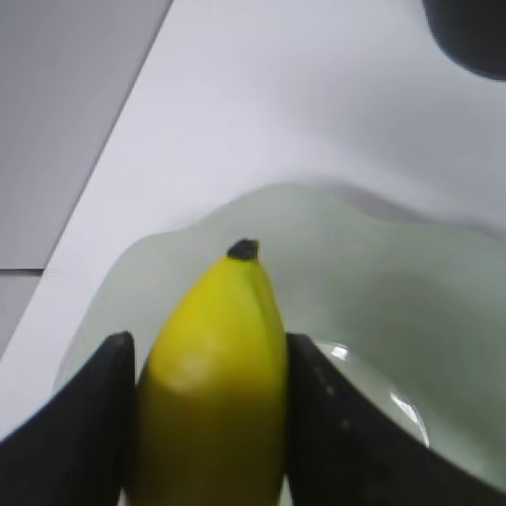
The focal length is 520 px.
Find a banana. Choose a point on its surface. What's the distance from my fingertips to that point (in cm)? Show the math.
Where the fingertips would meet: pixel (207, 386), depth ~ 12.0 cm
Banana: pixel (212, 390), depth ~ 9.6 cm
Ahead = object depth - fingertip depth = 9.6 - 12.0 = -2.4 cm
Right of the fingertips ~ 0.0 cm
Down from the fingertips ~ -0.6 cm
Straight-line distance = sqrt(ahead**2 + right**2 + down**2) = sqrt((-2.4)**2 + 0.0**2 + (-0.6)**2) = 2.5 cm
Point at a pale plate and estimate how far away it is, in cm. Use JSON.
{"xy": [385, 315], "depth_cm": 21.5}
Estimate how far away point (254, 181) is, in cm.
24.8
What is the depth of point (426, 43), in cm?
21.6
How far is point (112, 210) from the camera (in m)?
0.286
